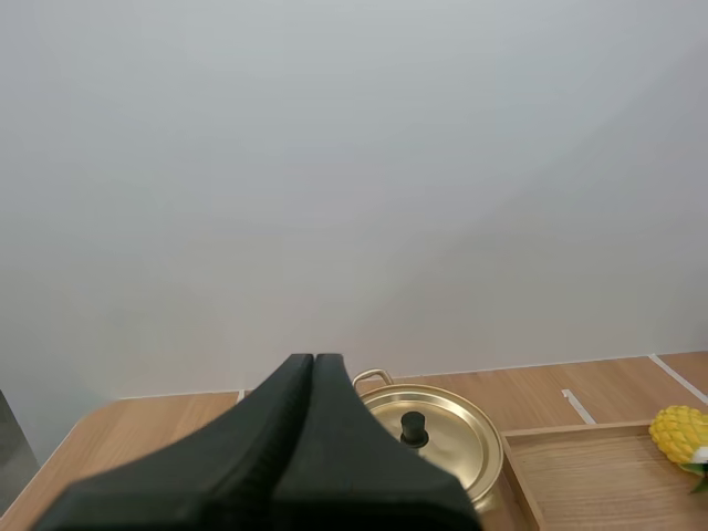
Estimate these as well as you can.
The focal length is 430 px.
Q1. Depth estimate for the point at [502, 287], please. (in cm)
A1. 59

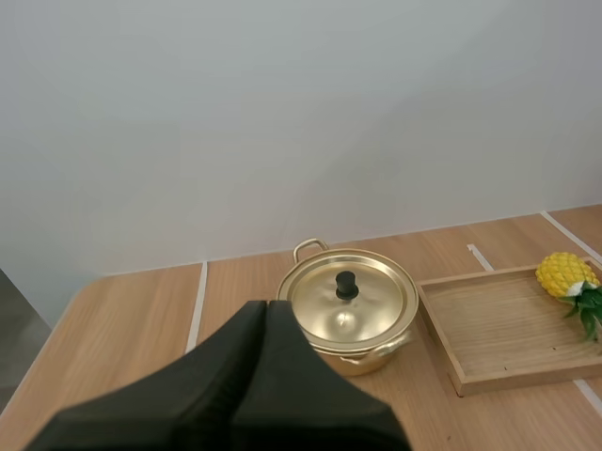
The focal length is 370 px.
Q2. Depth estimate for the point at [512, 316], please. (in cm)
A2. 47

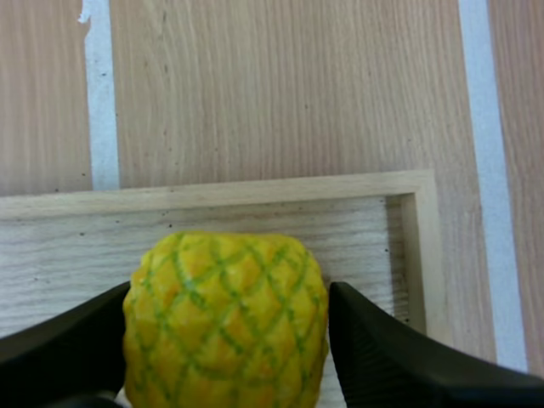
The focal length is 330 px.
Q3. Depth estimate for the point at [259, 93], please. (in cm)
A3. 14

